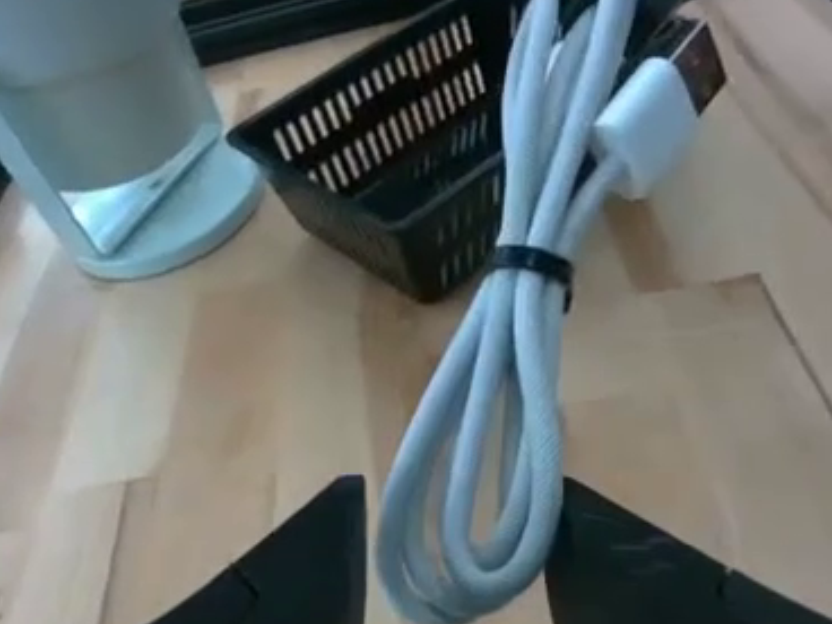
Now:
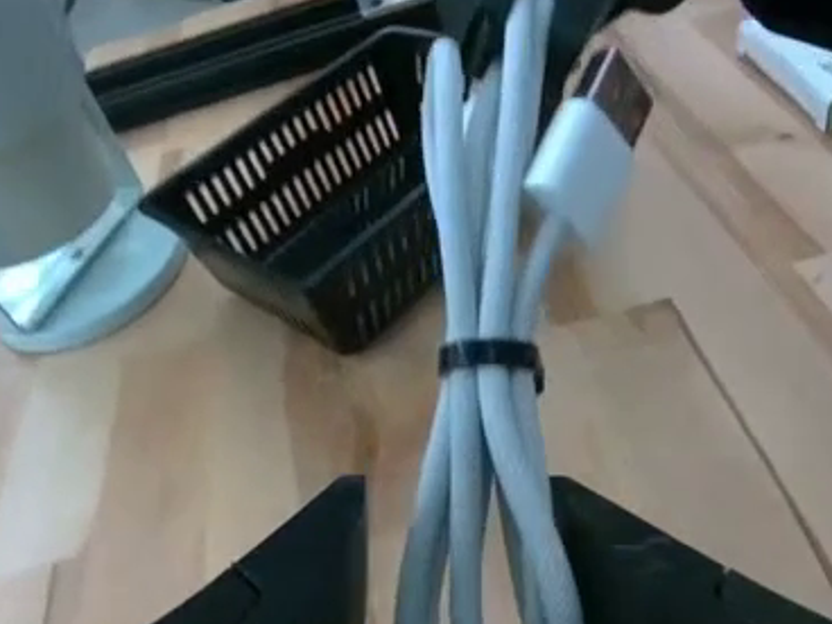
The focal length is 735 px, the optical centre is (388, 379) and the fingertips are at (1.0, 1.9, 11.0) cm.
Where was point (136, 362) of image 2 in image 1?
[211, 296]
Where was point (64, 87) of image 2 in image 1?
[161, 12]
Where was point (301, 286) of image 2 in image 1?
[392, 227]
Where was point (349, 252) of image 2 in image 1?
[443, 197]
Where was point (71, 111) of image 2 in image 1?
[164, 38]
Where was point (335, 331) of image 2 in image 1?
[417, 277]
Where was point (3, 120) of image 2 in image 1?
[99, 40]
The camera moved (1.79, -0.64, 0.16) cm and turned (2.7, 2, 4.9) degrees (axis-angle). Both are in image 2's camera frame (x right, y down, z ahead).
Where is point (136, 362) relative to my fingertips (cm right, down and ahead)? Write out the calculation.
Same point in image 1: (211, 296)
Lens distortion: small
Corrected for the turn = (211, 296) rotated by (-2.7, -2, -4.9) degrees = (179, 347)
Disparity in x = 179 - 136 = 43 px
Pixels from centre = 179 - 388 = -209 px
Depth = (focal length × move right - pixels from centre × move ahead) / disparity = (735 × 1.79 - (-209) × 0.16) / 43 = (1315.65 - (-33.44)) / 43 = 1349.09 / 43 = 31.4 cm
Right of the camera = (x - centre x) × depth / focal length = (136 - 388) × 31.4 / 735 = -10.8 cm
Down from the camera = (y - centre y) × depth / focal length = (362 - 379) × 31.4 / 735 = -0.7 cm
From the fingertips = (right, down, depth) - fingertips = (-10.8, -0.7, 31.4) - (1.0, 1.9, 11.0) = (-11.8, -2.6, 20.4) cm
Between the fingers? no
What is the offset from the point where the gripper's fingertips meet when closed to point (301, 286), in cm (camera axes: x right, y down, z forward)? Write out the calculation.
Same point in image 1: (392, 227)
Lens distortion: small
Corrected for the turn = (392, 227) rotated by (-2.7, -2, -4.9) degrees = (355, 264)
Disparity in x = 355 - 301 = 54 px
Pixels from centre = 355 - 388 = -33 px
Depth = (focal length × move right - pixels from centre × move ahead) / disparity = (735 × 1.79 - (-33) × 0.16) / 54 = (1315.65 - (-5.28)) / 54 = 1320.93 / 54 = 24.5 cm
Right of the camera = (x - centre x) × depth / focal length = (301 - 388) × 24.5 / 735 = -2.9 cm
Down from the camera = (y - centre y) × depth / focal length = (286 - 379) × 24.5 / 735 = -3.1 cm
From the fingertips = (right, down, depth) - fingertips = (-2.9, -3.1, 24.5) - (1.0, 1.9, 11.0) = (-3.9, -5.0, 13.5) cm
Between the fingers? no
